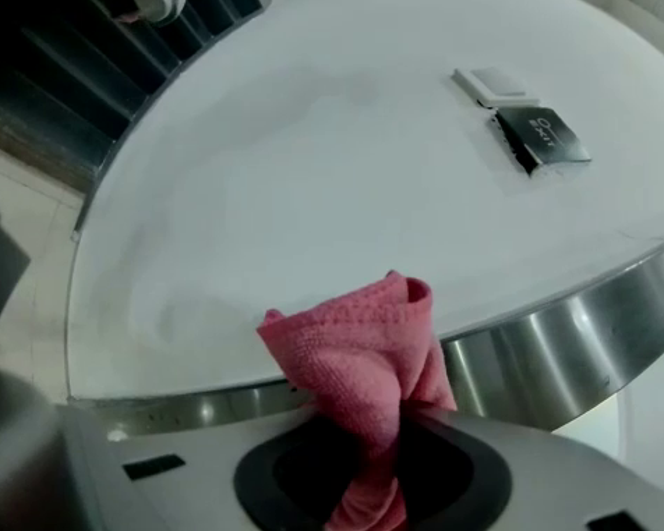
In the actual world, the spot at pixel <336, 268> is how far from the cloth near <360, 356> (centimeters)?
That's roughly 9.3 centimeters.
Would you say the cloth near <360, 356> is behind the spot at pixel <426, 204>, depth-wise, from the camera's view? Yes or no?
no
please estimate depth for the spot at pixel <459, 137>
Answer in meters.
About 0.160 meters from the camera.
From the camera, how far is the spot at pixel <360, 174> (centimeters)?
Estimated at 18.0 centimeters.
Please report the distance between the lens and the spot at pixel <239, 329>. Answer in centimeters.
Around 17.7 centimeters.
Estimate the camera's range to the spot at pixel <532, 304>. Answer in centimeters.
It's about 10.3 centimeters away.
